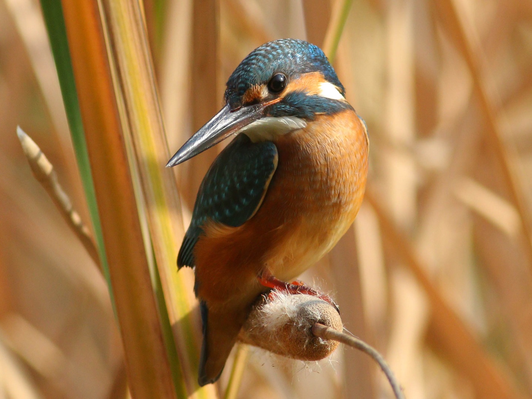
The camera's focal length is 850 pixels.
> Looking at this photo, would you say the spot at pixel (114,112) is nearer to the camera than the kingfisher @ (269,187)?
yes
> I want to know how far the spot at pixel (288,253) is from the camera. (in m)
0.30 meters
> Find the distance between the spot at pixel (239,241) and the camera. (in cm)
31 centimeters
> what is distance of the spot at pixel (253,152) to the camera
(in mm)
302 millimeters
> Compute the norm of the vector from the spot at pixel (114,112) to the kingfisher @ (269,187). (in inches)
3 inches
